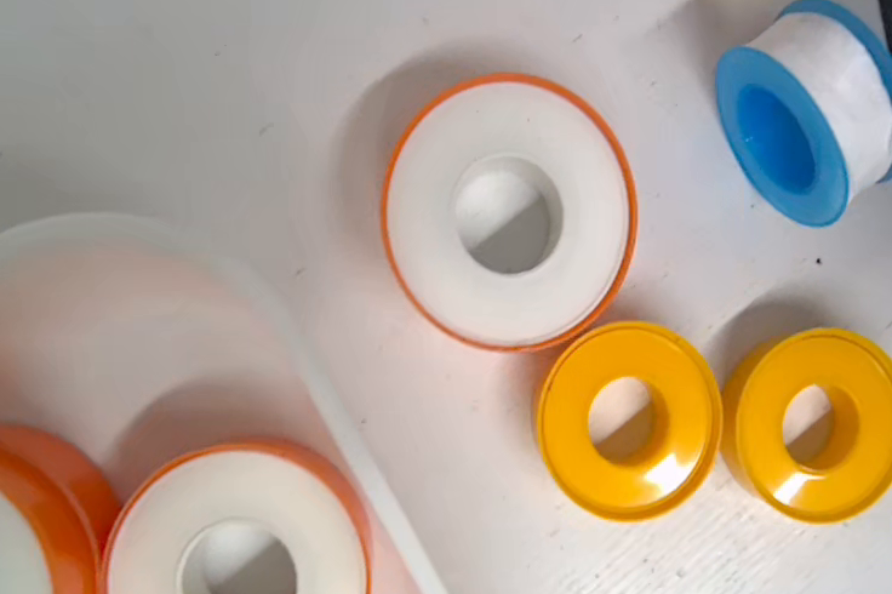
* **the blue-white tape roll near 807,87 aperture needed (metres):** 0.051
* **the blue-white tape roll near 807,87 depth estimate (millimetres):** 204
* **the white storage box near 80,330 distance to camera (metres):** 0.228
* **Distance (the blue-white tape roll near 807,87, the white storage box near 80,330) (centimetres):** 20.4
